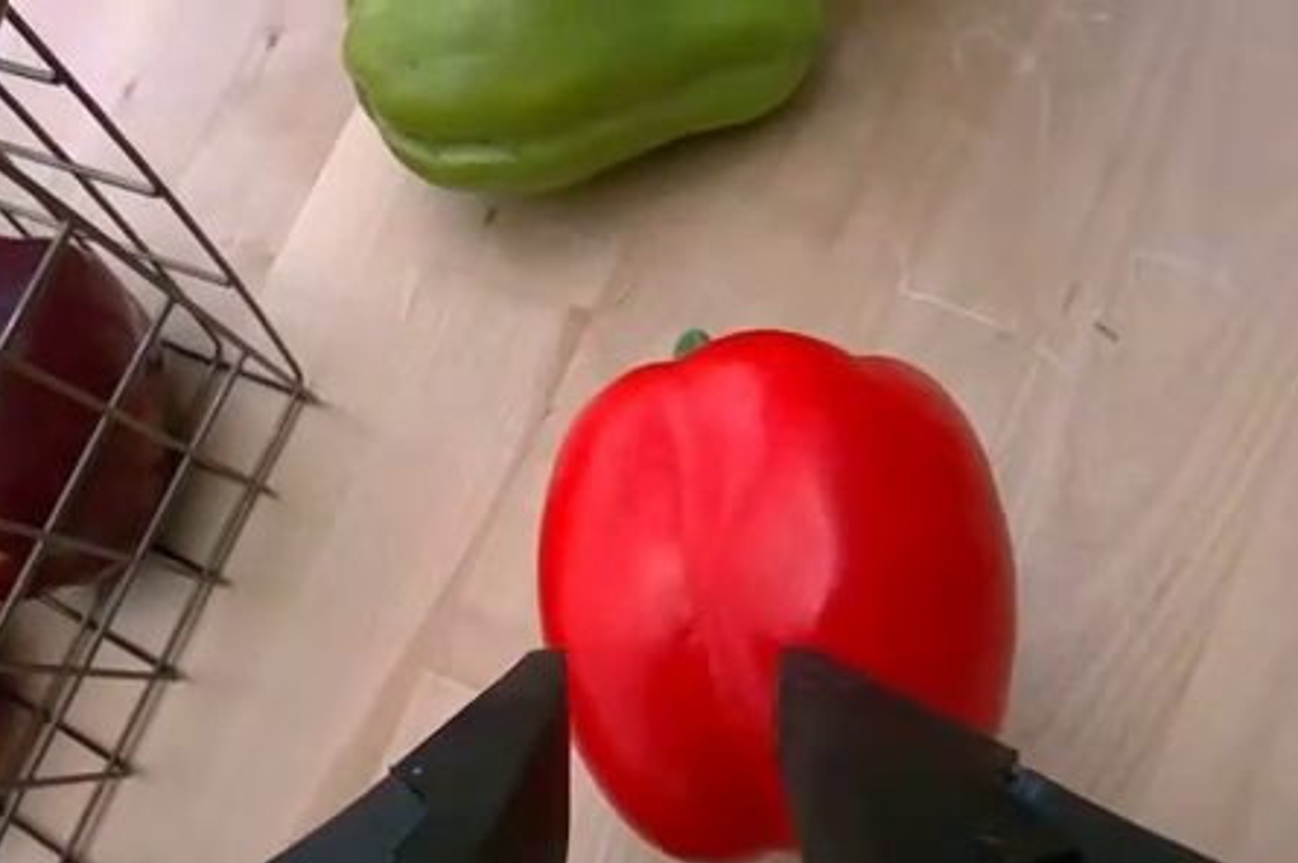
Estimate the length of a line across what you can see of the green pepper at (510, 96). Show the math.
Actual size ≈ 9.4 cm
Edges: (360, 96), (789, 96)
Size in pixels = 789 - 360 = 429 px
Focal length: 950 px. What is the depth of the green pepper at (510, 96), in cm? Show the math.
Distance = focal length · actual size / size in pixels = 950 · 9.4 / 429 = 20.8 cm
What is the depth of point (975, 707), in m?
0.129
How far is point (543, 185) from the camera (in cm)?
21.3
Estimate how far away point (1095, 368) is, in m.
0.189
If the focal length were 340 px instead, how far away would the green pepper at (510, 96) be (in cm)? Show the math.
Distance = focal length · actual size / size in pixels = 340 · 9.4 / 429 = 7.4 cm
